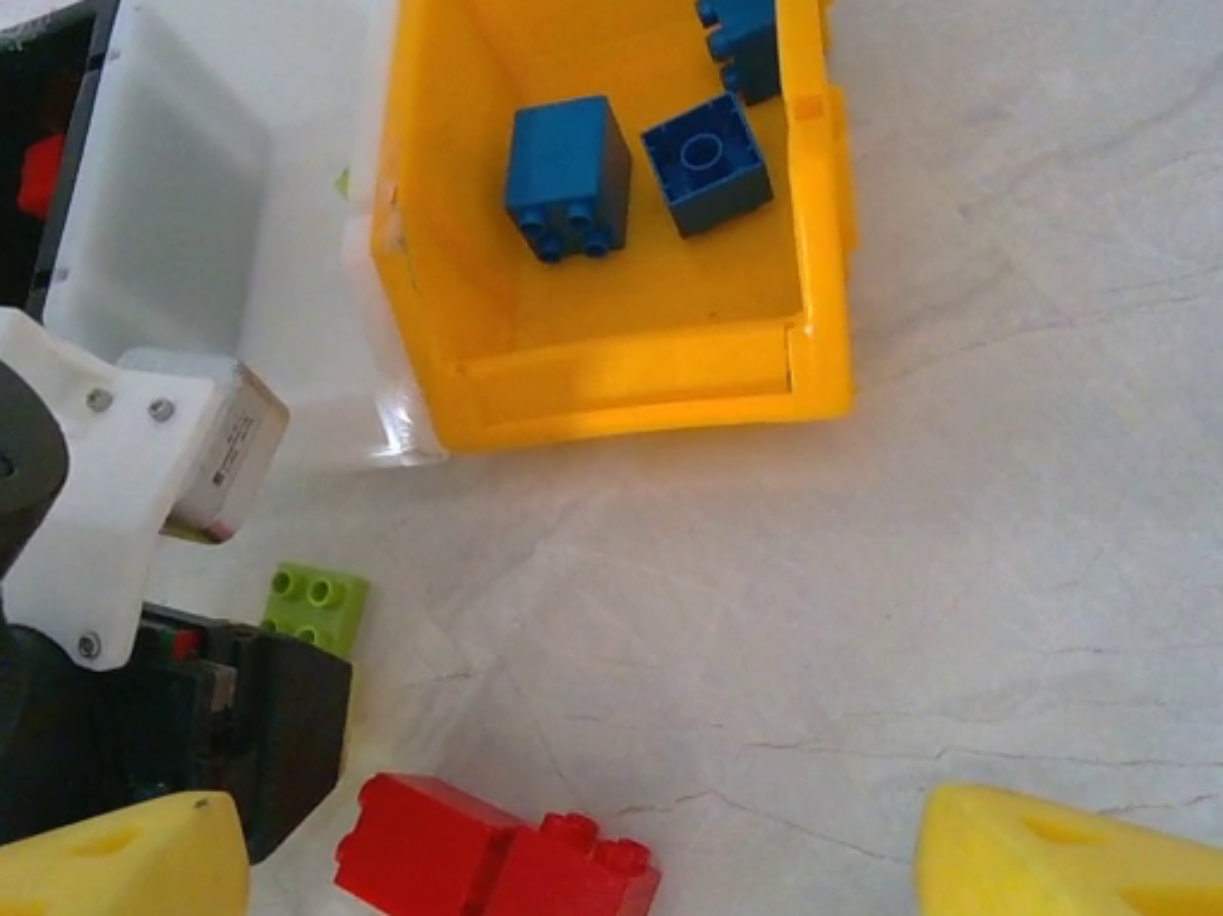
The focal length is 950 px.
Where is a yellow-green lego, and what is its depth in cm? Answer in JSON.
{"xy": [315, 605], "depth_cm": 30.5}
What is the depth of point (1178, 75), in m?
0.270
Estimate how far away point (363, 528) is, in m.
0.323
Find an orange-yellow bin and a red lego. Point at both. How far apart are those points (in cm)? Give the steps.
Orange-yellow bin: pixel (533, 1), depth ≈ 32.5 cm
Red lego: pixel (420, 857), depth ≈ 24.6 cm
Difference in the image plane ≈ 26.7 cm
Depth difference = 32.5 − 24.6 = 7.9 cm
Straight-line distance = √(difference in the image plane² + depth difference²) = √(26.7² + 7.9²) = 27.8 cm
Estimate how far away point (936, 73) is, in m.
0.299
